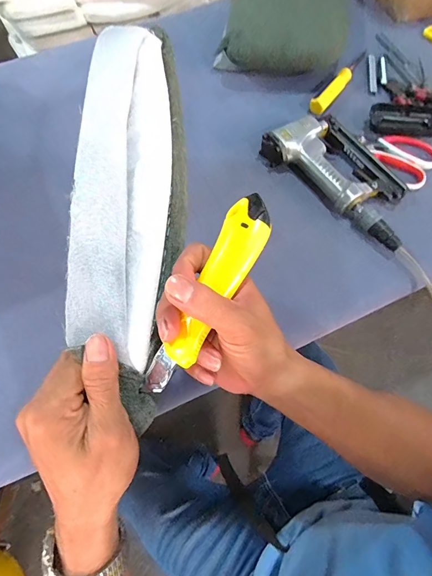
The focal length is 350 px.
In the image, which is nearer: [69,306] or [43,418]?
[43,418]

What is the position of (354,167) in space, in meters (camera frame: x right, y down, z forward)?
(0.213, -0.186, 0.545)

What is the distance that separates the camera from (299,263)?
491 mm

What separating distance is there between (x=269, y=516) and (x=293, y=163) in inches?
20.76

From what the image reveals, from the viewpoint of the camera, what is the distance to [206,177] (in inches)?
21.86

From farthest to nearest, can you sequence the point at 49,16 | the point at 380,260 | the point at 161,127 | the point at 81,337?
the point at 49,16
the point at 380,260
the point at 161,127
the point at 81,337

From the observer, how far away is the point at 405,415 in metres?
0.311

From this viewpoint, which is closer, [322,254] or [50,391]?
[50,391]

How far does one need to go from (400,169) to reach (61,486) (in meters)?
0.591

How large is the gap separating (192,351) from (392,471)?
221 millimetres

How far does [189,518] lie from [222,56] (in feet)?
2.686

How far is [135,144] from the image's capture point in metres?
0.328

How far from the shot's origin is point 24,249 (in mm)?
491

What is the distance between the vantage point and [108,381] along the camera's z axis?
0.225 meters

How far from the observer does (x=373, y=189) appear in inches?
20.30

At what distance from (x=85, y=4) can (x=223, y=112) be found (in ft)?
2.673

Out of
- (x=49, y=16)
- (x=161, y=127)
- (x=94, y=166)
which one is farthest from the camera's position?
(x=49, y=16)

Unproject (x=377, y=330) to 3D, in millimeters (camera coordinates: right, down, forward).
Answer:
(540, 141, 1187)

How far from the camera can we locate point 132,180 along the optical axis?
0.306m

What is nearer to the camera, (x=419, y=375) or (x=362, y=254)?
(x=362, y=254)

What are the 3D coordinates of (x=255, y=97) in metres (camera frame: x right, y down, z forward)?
(0.073, -0.349, 0.640)

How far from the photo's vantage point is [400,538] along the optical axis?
1.086 feet

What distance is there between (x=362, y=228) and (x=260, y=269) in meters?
0.159
